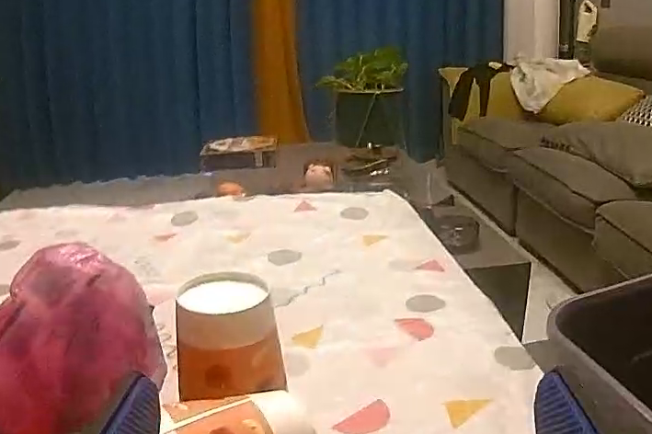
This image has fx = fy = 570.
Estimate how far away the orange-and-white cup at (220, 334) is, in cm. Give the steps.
Actual size ≈ 5.5 cm
Edge pixels: (176, 341), (276, 327)
Size in pixels = sqrt((276 - 176)^2 + (341 - 327)^2) = 101 px
Distance from the camera = focal length * actual size / size in pixels = 570 * 5.5 / 101 = 31.0 cm
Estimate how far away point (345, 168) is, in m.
1.10
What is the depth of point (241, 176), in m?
1.71
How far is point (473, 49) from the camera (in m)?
3.40
